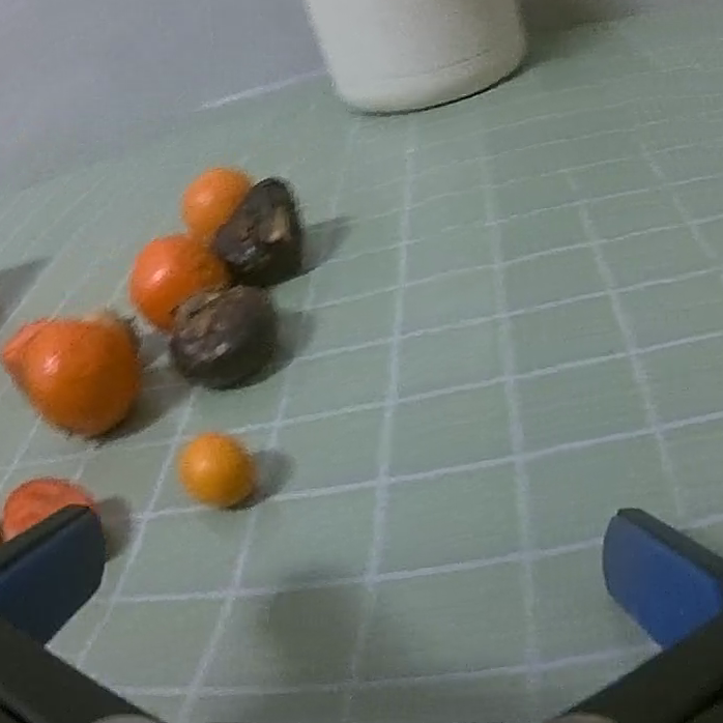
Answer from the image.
If you stood behind the camera looking the way it points, which hand would be on the side of the small orange seen at <217, 467>: left or right?
A. right B. left
=> B.
Which side edge of the image is the small orange seen at <217, 467> not close to, right or left?
A. right B. left
=> A.
If the image were displayed upside down on a monitor, which of the dark fruit seen at <222, 341> or the small orange seen at <217, 467> would a viewer see further up the screen?
A. the small orange B. the dark fruit
=> A.
Sliding the dark fruit seen at <222, 341> straight sideways out of the frame, which way is the shorter trip, right or left?
A. left B. right
=> A.
